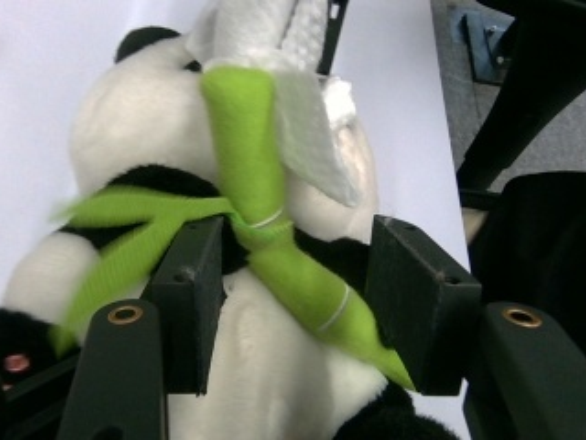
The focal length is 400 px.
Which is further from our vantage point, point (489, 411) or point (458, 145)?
point (458, 145)

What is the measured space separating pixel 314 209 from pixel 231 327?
47 millimetres

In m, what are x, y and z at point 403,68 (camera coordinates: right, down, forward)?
(0.083, -0.114, 0.306)

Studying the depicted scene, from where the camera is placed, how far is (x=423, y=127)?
288 millimetres

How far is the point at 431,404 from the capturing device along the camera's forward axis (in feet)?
0.709

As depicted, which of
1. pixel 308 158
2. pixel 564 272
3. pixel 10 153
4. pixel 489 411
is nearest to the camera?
pixel 489 411

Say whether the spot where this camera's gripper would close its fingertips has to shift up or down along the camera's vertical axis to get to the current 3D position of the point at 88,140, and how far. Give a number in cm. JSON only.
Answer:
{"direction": "up", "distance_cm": 3.7}

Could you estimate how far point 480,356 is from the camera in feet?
0.245

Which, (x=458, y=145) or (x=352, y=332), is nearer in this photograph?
(x=352, y=332)

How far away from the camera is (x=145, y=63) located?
0.473 ft

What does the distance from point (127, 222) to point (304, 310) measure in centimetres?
6.1

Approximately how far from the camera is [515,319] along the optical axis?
73 mm

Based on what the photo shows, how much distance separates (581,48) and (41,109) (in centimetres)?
43.5

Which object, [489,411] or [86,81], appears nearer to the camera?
[489,411]

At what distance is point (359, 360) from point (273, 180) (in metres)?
0.065

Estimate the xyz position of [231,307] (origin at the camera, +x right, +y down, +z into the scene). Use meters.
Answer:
(-0.020, 0.028, 0.129)

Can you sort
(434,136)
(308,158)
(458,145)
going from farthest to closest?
(458,145)
(434,136)
(308,158)

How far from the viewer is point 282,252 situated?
12.9 centimetres

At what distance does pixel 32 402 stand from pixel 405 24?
0.349 m

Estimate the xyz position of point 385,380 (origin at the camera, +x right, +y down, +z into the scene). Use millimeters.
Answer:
(30, 52, 132)

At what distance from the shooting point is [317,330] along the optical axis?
12.9 cm

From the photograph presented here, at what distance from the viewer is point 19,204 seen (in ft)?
0.710

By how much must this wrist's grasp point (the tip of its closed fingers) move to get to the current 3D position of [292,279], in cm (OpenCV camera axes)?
(-0.1, 1.1, 1.4)

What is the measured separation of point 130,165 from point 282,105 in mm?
61

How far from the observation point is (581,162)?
47.12 inches

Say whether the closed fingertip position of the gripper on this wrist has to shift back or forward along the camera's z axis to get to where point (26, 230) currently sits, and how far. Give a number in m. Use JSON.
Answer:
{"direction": "forward", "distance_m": 0.098}

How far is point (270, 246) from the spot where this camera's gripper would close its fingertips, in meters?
0.016
